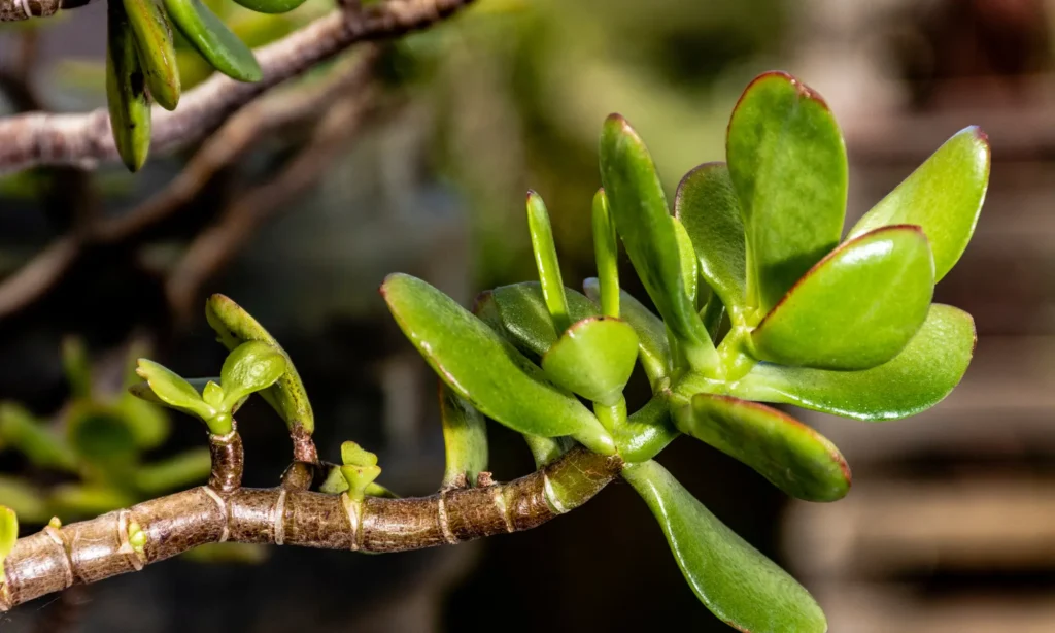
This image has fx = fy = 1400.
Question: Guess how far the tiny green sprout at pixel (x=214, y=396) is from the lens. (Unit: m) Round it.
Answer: approximately 0.19 m

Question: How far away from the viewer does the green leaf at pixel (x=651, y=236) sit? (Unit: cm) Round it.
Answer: approximately 19 cm

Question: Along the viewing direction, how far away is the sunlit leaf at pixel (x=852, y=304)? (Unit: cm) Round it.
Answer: approximately 19 cm

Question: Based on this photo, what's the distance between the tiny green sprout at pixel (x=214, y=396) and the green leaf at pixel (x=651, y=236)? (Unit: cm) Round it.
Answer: approximately 6 cm

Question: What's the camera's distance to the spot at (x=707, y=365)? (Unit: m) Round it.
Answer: approximately 0.21 m

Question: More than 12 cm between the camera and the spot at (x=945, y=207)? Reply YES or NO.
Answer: YES

